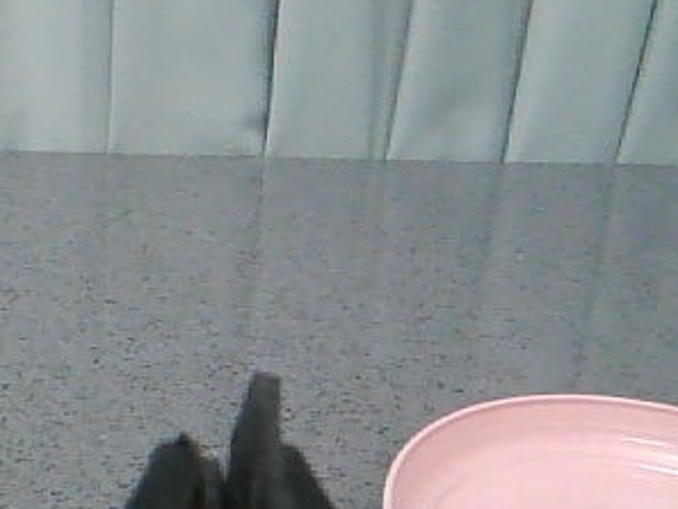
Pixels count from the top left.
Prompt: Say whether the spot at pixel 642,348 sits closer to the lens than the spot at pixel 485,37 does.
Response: yes

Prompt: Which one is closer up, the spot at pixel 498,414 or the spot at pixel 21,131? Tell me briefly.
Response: Pretty sure it's the spot at pixel 498,414.

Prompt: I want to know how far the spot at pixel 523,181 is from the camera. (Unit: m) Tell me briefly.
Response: The camera is 0.838 meters from the spot at pixel 523,181.

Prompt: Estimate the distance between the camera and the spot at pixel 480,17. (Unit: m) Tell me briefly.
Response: The depth is 0.841 meters.

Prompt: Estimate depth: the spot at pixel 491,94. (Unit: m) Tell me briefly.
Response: Looks like 0.873 meters.

